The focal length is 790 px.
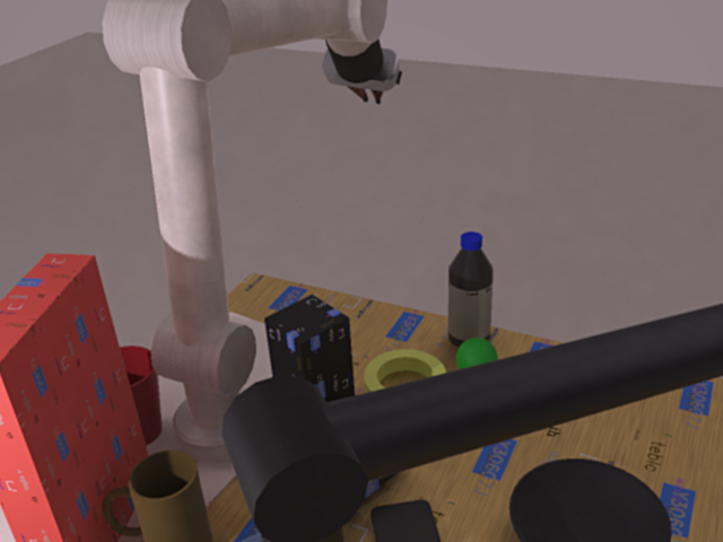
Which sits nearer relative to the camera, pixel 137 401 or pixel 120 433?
pixel 120 433

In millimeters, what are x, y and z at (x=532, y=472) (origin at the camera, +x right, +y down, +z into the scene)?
(192, 226, 886)

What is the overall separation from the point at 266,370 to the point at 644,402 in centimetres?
51.2

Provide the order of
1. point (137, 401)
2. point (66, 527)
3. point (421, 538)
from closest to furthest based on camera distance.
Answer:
point (66, 527)
point (421, 538)
point (137, 401)

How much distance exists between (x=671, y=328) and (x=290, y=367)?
0.510m

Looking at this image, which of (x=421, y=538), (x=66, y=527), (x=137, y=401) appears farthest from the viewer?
(x=137, y=401)

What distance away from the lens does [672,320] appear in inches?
18.96

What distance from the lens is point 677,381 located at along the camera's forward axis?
466 mm

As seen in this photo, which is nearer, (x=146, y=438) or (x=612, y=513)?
(x=612, y=513)

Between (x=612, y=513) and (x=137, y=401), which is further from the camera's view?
(x=137, y=401)

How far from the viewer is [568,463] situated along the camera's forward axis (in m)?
0.898

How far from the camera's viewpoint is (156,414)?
39.14 inches

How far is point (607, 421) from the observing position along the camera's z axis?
100.1cm

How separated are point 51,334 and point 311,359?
0.926ft

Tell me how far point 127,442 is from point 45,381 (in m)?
0.193

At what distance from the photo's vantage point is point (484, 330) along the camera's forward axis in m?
1.129

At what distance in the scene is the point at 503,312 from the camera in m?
2.830

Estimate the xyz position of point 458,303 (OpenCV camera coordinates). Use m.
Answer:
(0.135, 0.045, 1.106)

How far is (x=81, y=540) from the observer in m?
0.794

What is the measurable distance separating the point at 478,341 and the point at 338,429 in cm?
69.8

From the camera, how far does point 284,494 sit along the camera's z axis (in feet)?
1.182

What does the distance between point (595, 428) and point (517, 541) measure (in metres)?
0.210

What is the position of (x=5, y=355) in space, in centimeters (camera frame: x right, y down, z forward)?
(-29.9, 7.1, 65.7)
